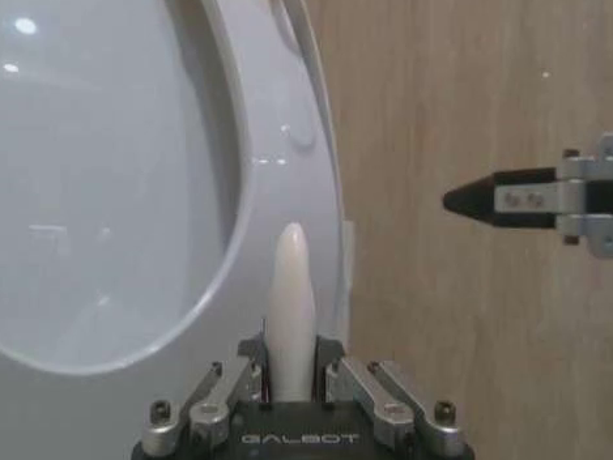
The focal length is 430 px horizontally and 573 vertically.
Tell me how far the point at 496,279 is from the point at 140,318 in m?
0.431

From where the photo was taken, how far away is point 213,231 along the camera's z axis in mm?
307

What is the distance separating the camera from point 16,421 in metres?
0.188

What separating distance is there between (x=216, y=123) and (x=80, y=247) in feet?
0.393

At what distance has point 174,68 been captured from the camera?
325 millimetres

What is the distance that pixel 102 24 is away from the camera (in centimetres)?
29.5

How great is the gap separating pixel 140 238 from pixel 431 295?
0.426 metres

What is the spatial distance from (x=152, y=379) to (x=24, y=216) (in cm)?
11.1

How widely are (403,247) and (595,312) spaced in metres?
0.236

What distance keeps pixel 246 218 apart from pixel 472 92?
1.343 feet

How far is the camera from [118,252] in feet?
0.923

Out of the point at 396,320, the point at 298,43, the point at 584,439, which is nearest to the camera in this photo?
the point at 298,43

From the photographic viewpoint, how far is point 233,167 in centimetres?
31.2

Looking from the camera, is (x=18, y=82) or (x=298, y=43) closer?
(x=18, y=82)

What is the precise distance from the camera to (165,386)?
0.238m

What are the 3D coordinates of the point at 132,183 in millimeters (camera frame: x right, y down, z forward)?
(-126, -25, 294)

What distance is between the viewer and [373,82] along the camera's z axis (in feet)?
2.244

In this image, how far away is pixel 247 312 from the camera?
0.902 ft

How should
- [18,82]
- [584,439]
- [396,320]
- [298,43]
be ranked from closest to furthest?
[18,82], [298,43], [584,439], [396,320]

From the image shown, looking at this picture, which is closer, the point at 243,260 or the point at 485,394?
the point at 243,260

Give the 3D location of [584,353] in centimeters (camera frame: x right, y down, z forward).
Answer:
(29.1, 9.7, 47.2)

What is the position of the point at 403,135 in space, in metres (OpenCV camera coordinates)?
(0.140, -0.106, 0.641)
